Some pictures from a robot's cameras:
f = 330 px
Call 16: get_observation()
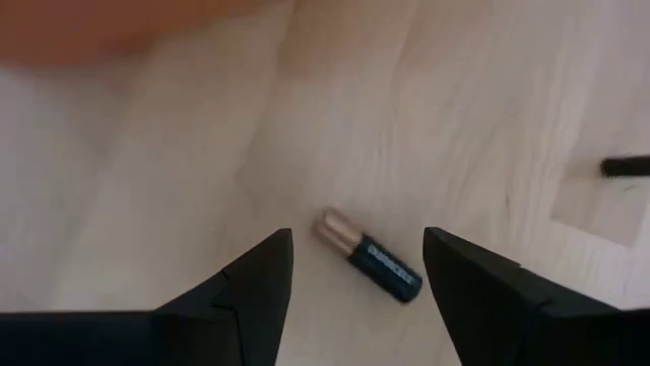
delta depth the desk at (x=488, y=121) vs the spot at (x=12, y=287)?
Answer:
0.031 m
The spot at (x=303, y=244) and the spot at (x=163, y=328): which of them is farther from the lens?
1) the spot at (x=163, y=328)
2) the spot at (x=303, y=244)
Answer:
2) the spot at (x=303, y=244)
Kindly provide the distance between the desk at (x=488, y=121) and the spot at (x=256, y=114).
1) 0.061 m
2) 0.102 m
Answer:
2) 0.102 m
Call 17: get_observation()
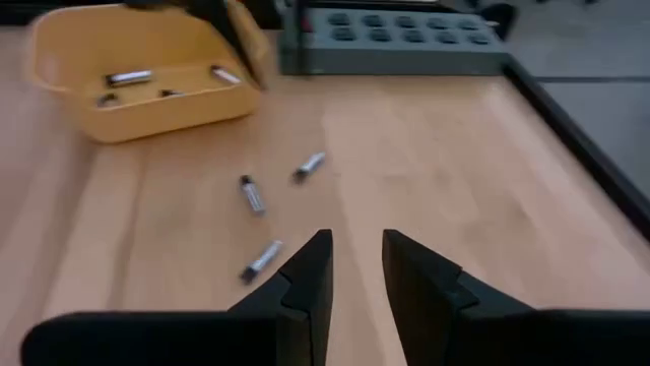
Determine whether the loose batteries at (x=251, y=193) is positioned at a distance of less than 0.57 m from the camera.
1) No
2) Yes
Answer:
2) Yes
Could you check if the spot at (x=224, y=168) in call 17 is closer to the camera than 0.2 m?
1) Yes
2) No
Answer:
2) No
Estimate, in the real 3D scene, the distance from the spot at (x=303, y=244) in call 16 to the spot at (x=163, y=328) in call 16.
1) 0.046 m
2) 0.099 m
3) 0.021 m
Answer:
2) 0.099 m
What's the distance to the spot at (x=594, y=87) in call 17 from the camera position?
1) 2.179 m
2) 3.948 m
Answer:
1) 2.179 m
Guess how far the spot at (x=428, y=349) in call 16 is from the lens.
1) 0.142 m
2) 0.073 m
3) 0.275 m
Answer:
1) 0.142 m
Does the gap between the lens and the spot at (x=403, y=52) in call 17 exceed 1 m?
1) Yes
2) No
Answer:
2) No
